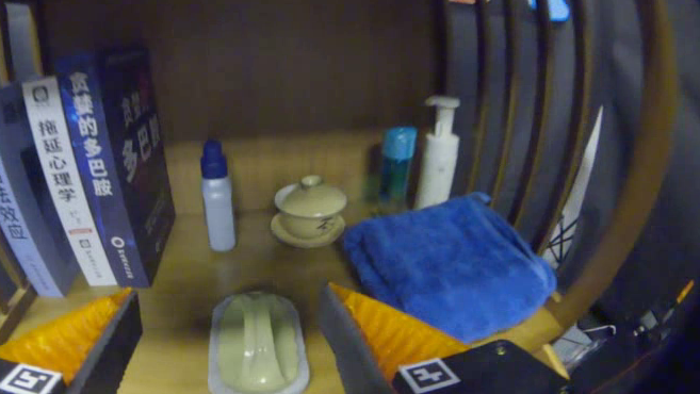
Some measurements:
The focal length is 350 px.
- Work out how far the wooden countertop at (183, 383) is from the camera's viewpoint. [inches] Roughly is fine.
- 8 inches.
- How far into the scene is the white pump bottle at (439, 151), counting from the camera? [inches] Roughly is fine.
- Roughly 17 inches from the viewpoint.
- depth from camera for the teal bottle at (397, 162)
[inches] Roughly is fine.
- Depth: 17 inches.
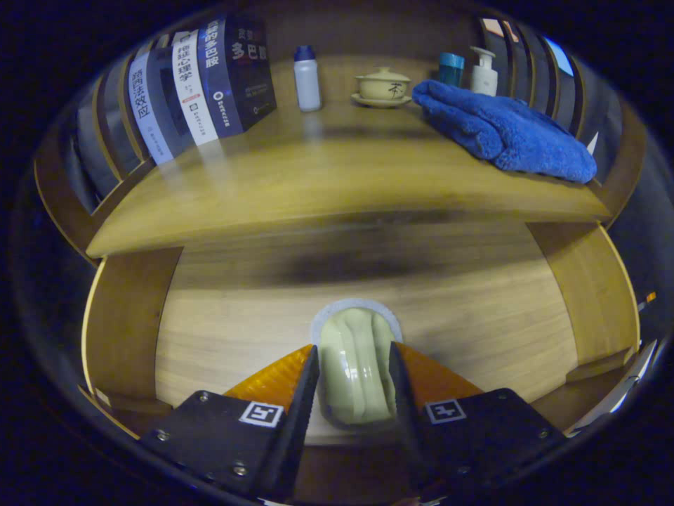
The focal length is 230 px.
- Work out how far the spot at pixel (533, 219) is from the camera's viewpoint. [inches] Roughly is fine.
- 5 inches.
- How far into the scene is the drawer handle at (356, 370), counting from the camera? [inches] Roughly is fine.
- Roughly 5 inches from the viewpoint.
- depth from camera for the folded towel at (505, 133)
[inches] Roughly is fine.
- Depth: 4 inches.
